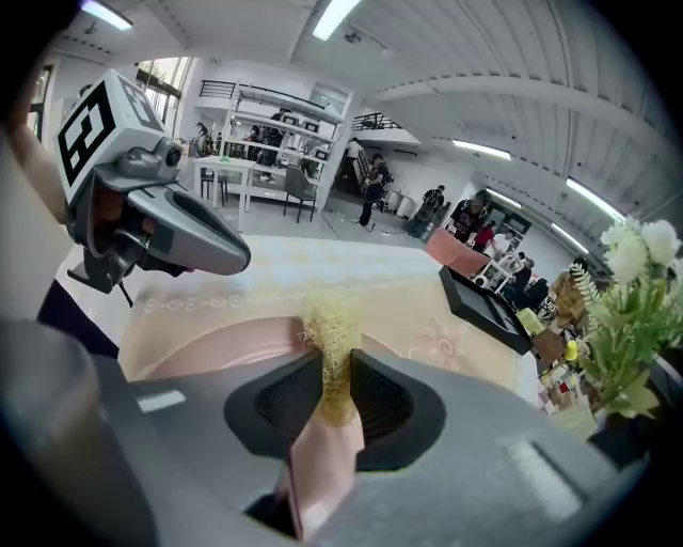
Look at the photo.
1. For this image, determine the depth of the plate at column 203, row 347.
~0.1 metres
2. What's the z-distance of the point at column 446, row 177 from the camera?
~3.9 metres
3. Quick one: depth of the point at column 399, row 163?
~4.7 metres
4. How far would I have to move to get from the point at column 428, row 379 to the point at column 399, row 163 in a straight line?
~6.2 metres
5. If I'm looking through this camera, how far away is the point at column 321, row 178?
~3.3 metres
6. Report the point-to-point distance between the plate at column 203, row 347 and the point at column 457, row 198.
~5.6 metres
7. distance the point at column 446, row 177 and the point at column 321, row 178
~3.7 metres
8. Tell me the distance from the viewpoint to the point at column 457, row 198.
~3.9 metres
